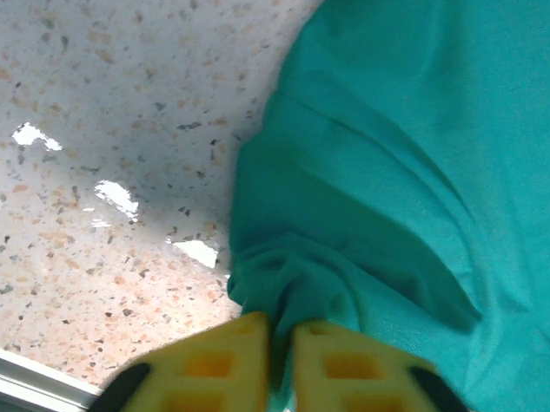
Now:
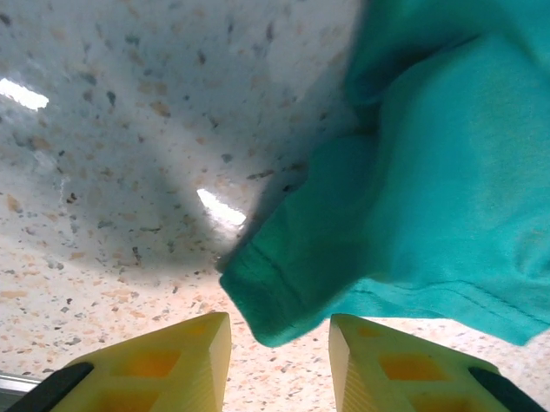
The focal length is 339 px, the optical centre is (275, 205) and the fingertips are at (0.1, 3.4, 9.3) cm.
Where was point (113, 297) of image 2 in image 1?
[49, 240]
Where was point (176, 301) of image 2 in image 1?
[111, 253]
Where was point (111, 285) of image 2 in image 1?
[49, 226]
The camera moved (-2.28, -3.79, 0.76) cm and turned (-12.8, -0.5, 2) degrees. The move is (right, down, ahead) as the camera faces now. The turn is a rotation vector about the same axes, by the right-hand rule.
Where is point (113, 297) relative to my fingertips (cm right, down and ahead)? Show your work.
Same point in image 1: (49, 240)
Lens distortion: small
Corrected for the turn = (49, 240) rotated by (12.8, 0.5, -2) degrees = (53, 172)
Parallax in y = 172 − 297 = -125 px
Pixels from centre = 172 − 205 = -33 px
Depth = (focal length × move down − pixels from centre × move ahead) ÷ parallax = (339 × (-3.79) − (-33) × 0.76) ÷ (-125) = (-1284.81 − (-25.08)) ÷ (-125) = -1259.73 ÷ (-125) = 10.1 cm
Right of the camera = (x − centre x) × depth ÷ focal length = (113 − 275) × 10.1 ÷ 339 = -4.8 cm
Down from the camera = (y − centre y) × depth ÷ focal length = (297 − 205) × 10.1 ÷ 339 = 2.7 cm
Offset = (right, down, depth) − fingertips = (-4.8, 2.7, 10.1) − (0.1, 3.4, 9.3) = (-4.9, -0.7, 0.8) cm
Between the fingers? maybe
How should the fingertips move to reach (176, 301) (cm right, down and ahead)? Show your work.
Same point in image 1: (111, 253)
Lens distortion: small
Corrected for the turn = (111, 253) rotated by (12.8, 0.5, -2) degrees = (116, 182)
Parallax in y = 182 − 301 = -119 px
Pixels from centre = 182 − 205 = -23 px
Depth = (focal length × move down − pixels from centre × move ahead) ÷ parallax = (339 × (-3.79) − (-23) × 0.76) ÷ (-119) = (-1284.81 − (-17.48)) ÷ (-119) = -1267.33 ÷ (-119) = 10.6 cm
Right of the camera = (x − centre x) × depth ÷ focal length = (176 − 275) × 10.6 ÷ 339 = -3.1 cm
Down from the camera = (y − centre y) × depth ÷ focal length = (301 − 205) × 10.6 ÷ 339 = 3.0 cm
Offset = (right, down, depth) − fingertips = (-3.1, 3.0, 10.6) − (0.1, 3.4, 9.3) = (-3.2, -0.4, 1.3) cm
Between the fingers? maybe
